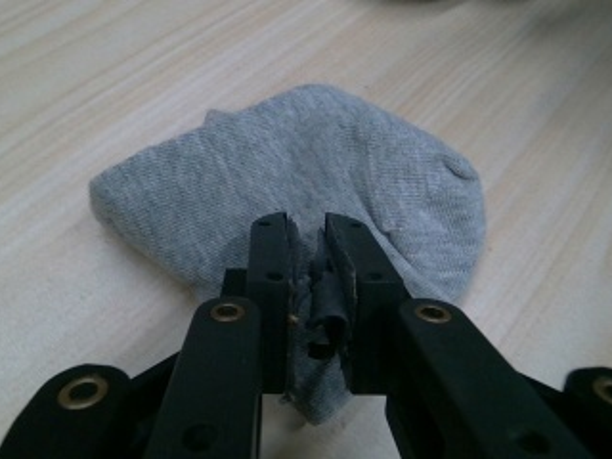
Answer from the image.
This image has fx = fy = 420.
### Which of the spot at (x=431, y=23) and the spot at (x=33, y=171) is at the front, depth-wise?
the spot at (x=33, y=171)

### the depth at the spot at (x=555, y=218)? Roughly is fine.
0.14m

### Looking at this photo, would you say the spot at (x=278, y=350) is nearer to the camera than the spot at (x=23, y=201)? Reply YES or NO.
YES

